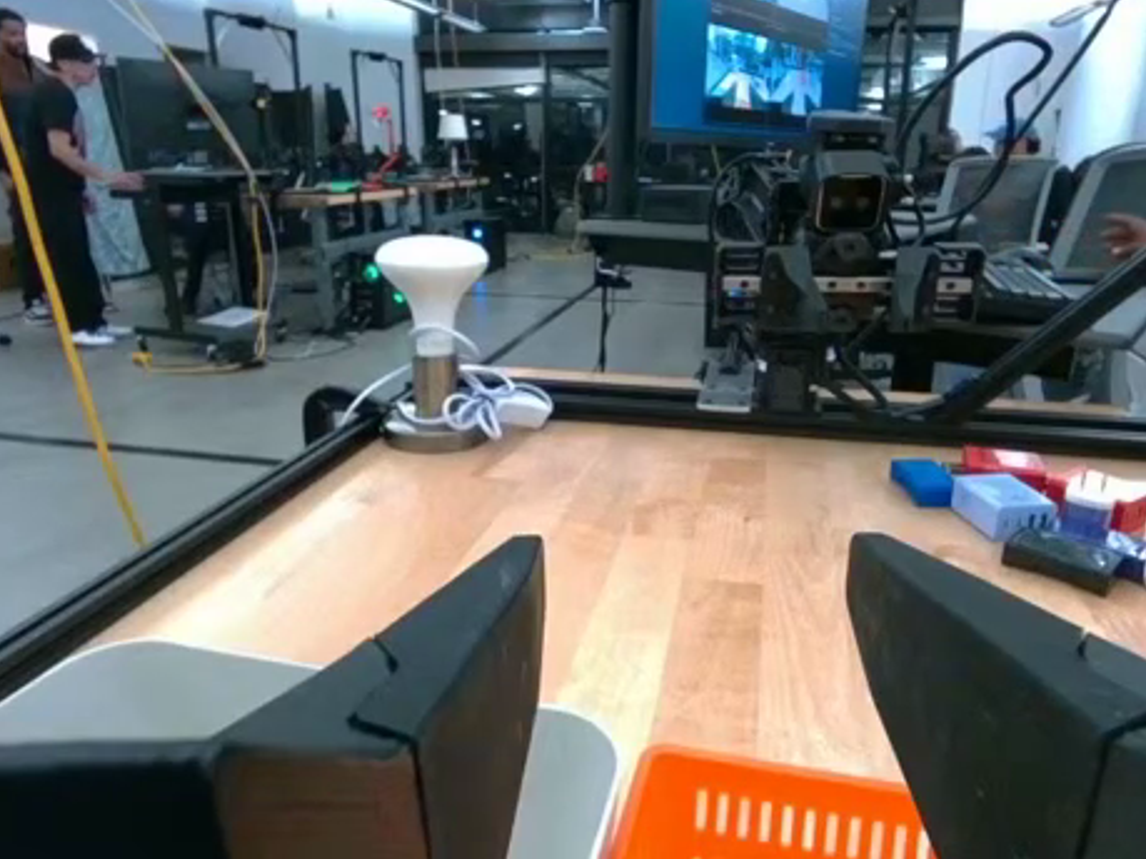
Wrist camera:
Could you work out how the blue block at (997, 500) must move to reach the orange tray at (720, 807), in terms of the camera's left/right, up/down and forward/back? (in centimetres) 22.3 centimetres to the left, 6.9 centimetres down, 28.7 centimetres back
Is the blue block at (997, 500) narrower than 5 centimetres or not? no
